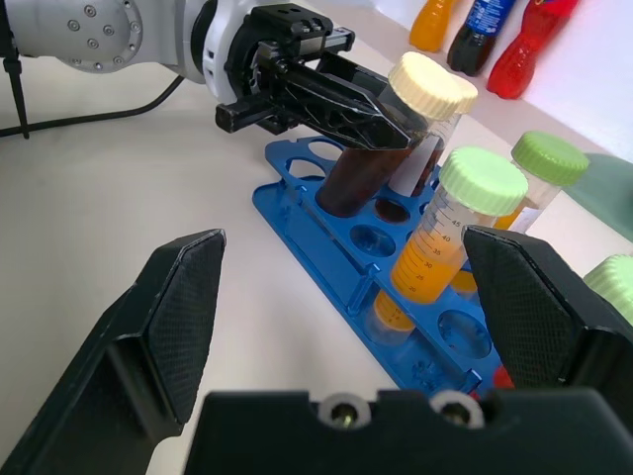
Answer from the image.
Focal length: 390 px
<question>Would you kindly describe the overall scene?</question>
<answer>A robot arm's black gripper is holding a capped tube of dark liquid at a rack on a pale tabletop. Other capped tubes stand nearby, and some colourful bottles are at the back. The black fingers of another gripper are visible in the foreground.</answer>
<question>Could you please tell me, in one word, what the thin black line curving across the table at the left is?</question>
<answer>Cable</answer>
<question>Which is more close to camera, the point at column 486, row 96 or the blue rack at column 326, row 247?</question>
<answer>The blue rack at column 326, row 247</answer>
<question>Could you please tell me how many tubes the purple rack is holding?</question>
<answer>The rack is actually blue, not purple, and it holds several tubes.</answer>
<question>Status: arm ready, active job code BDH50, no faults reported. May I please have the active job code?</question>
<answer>The code is BDH50.</answer>
